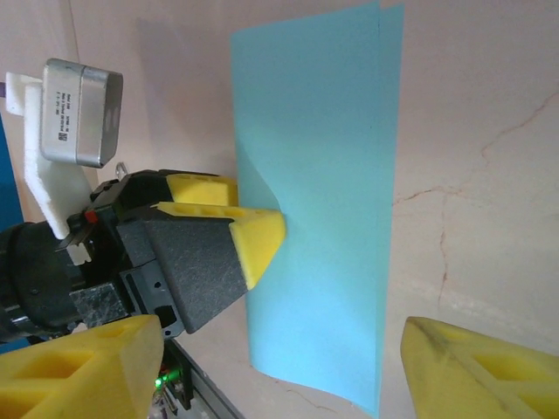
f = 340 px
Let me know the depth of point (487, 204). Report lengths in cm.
Roughly 11.9 centimetres from the viewpoint.

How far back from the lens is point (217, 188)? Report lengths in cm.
22.0 centimetres from the camera.

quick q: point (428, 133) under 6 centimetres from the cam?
nope

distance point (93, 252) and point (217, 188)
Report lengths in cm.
Roughly 8.7 centimetres.

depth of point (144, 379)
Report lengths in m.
Estimated at 0.084 metres.

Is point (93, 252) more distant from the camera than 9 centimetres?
yep

